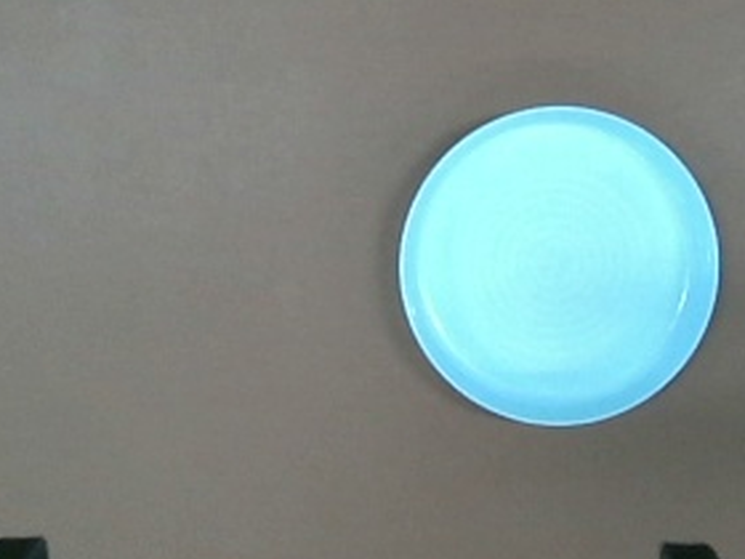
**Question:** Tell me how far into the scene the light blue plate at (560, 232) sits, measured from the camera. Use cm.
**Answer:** 61.4 centimeters

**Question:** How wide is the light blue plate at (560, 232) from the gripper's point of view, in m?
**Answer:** 0.186 meters

